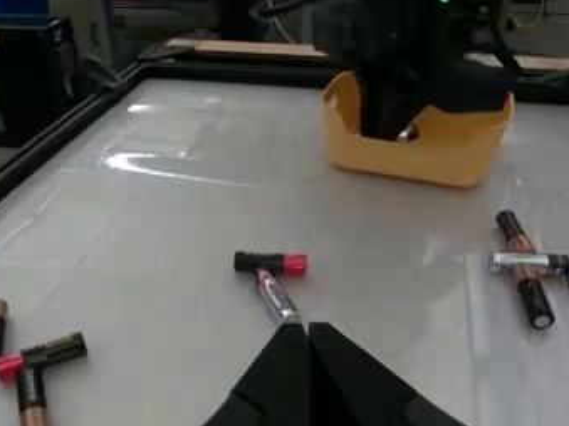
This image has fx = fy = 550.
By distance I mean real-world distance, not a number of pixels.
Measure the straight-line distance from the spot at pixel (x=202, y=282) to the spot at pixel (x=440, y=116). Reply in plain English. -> Estimated: 283 mm.
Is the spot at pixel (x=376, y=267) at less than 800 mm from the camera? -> Yes
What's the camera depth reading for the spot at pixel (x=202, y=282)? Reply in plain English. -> 359 mm.
